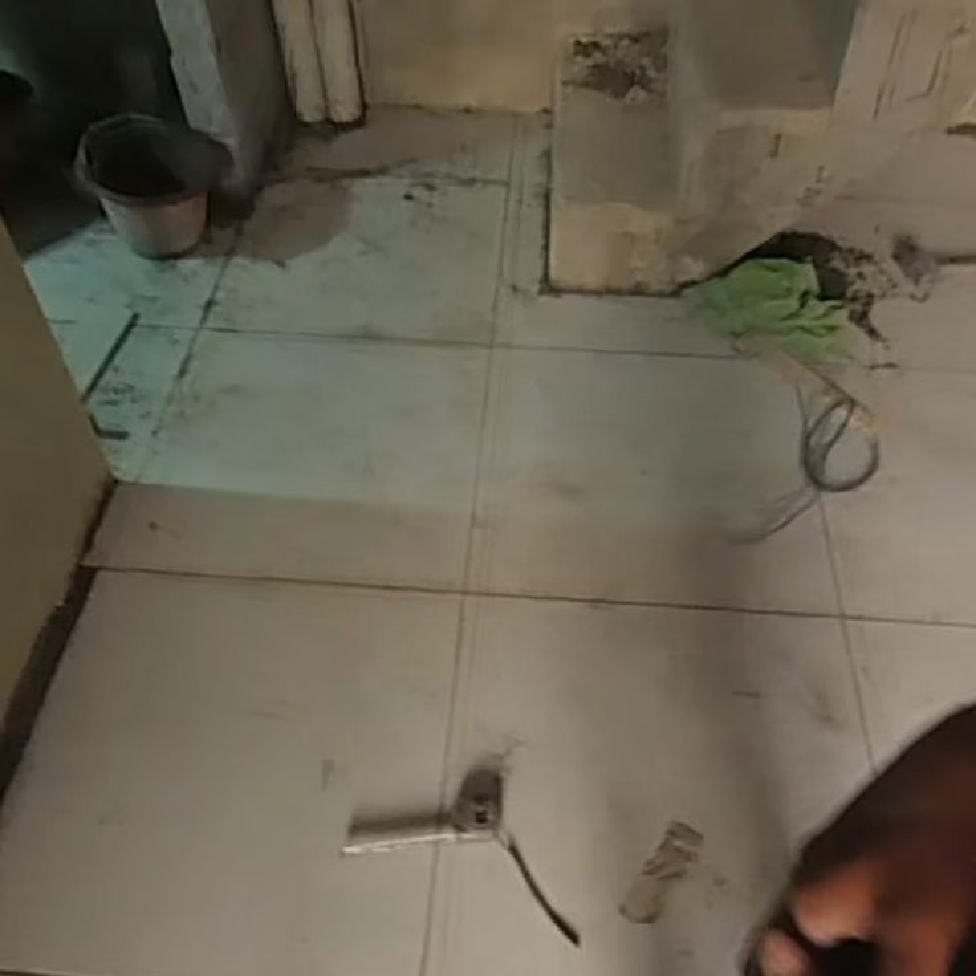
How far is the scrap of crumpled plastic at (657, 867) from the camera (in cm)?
127.8
